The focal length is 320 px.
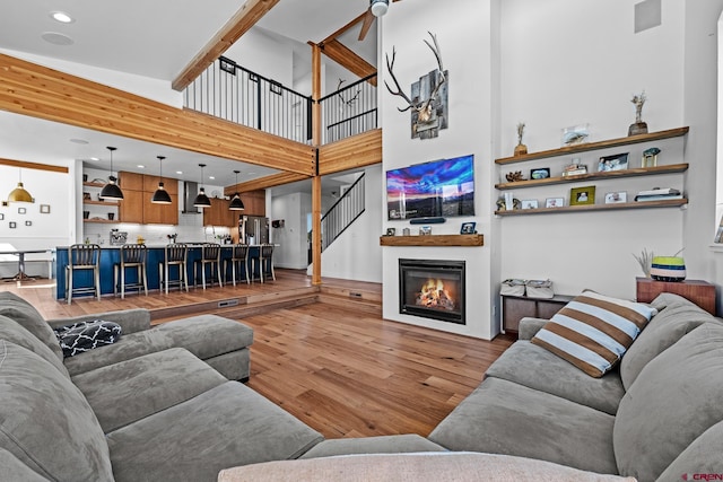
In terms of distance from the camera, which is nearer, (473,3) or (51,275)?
(473,3)

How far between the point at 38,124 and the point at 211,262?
339 cm

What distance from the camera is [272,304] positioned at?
18.1 ft

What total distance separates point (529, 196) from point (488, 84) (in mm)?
1472

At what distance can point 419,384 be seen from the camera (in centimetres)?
264

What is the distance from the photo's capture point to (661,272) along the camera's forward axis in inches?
98.8

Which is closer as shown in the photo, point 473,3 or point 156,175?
point 473,3

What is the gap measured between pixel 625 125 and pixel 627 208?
890mm

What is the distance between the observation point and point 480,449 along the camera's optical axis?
3.67ft

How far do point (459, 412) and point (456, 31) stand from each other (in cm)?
450

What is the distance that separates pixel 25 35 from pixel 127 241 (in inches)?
227

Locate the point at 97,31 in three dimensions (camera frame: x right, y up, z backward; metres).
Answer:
(-2.73, 2.17, -3.28)

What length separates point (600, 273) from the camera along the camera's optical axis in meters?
3.53

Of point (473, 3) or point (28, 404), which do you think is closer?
point (28, 404)

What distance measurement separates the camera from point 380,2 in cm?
341

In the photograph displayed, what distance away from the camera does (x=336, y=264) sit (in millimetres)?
7859

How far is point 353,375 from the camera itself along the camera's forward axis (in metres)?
2.82

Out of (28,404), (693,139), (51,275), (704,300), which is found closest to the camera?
(28,404)

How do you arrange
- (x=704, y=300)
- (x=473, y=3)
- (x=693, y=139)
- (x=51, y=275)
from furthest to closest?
(x=51, y=275), (x=473, y=3), (x=693, y=139), (x=704, y=300)

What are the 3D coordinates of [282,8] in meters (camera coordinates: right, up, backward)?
(-1.52, 4.50, -6.14)

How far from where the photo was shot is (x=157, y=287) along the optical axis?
630 cm

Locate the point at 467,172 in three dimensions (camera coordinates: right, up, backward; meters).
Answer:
(1.34, 0.87, -4.02)

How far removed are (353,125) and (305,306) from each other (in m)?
4.99
